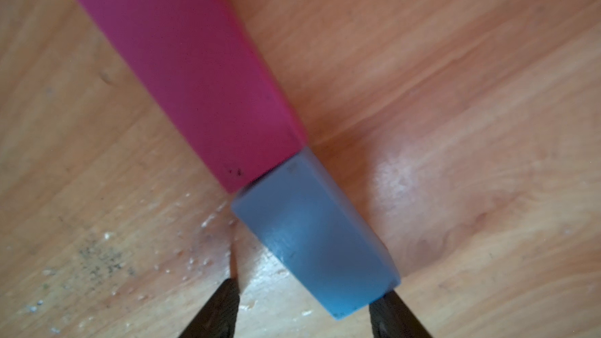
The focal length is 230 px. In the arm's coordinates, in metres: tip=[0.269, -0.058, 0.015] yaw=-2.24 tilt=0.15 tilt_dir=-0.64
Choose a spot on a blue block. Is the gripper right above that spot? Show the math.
Blue block: at (294, 208)
Where the gripper would land: (307, 282)
Gap right in the image ≈ -0.004 m
Gap up in the image ≈ 0.044 m
Image right, in the arm's axes = (cos(yaw), sin(yaw)) = (cos(-2.24), sin(-2.24)) = (-0.620, -0.784)
Image up, in the arm's axes = (-sin(yaw), cos(yaw)) = (0.784, -0.620)
Move = gap right * image right + gap up * image up = -0.004 * (-0.620, -0.784) + 0.044 * (0.784, -0.620) = (0.037, -0.024) m
Target = tip + move = (0.269, -0.058) + (0.037, -0.024) = (0.306, -0.082) m
Distance to move = sqrt(0.037^2 + (-0.024)^2) = 0.044 m
Lined up (within 0.02 m)? 0.044 >= 0.02, so no
